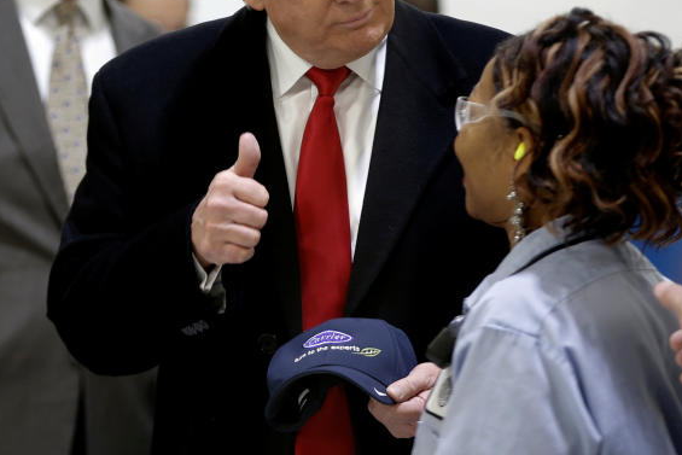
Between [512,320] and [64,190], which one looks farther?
[64,190]

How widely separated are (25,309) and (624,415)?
7.63ft

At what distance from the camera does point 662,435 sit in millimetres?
2708

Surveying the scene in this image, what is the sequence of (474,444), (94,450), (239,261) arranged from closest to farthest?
(474,444), (239,261), (94,450)

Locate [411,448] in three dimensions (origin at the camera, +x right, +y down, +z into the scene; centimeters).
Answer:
(9, 27, 341)

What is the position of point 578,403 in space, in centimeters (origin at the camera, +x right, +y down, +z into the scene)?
(23, 17, 262)

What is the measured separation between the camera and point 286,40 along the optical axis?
3546mm

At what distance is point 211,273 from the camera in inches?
132

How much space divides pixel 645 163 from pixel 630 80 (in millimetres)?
83

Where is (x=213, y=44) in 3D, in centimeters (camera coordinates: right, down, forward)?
(-17, -25, 370)

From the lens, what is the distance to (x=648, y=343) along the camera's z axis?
2.77 meters

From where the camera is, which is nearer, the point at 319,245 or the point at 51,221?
the point at 319,245

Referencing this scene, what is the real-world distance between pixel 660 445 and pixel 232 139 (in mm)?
1033

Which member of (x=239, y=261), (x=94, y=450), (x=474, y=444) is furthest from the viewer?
(x=94, y=450)

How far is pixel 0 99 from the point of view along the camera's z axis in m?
4.96

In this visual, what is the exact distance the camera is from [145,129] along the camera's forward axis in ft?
11.9

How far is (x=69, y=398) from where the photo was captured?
4.80 meters

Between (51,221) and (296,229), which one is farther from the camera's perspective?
(51,221)

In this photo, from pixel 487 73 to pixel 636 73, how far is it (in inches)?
11.1

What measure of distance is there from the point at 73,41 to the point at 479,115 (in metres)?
2.29

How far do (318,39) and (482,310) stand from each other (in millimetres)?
811

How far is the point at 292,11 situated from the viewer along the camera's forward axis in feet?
11.3

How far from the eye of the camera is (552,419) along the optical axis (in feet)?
8.55
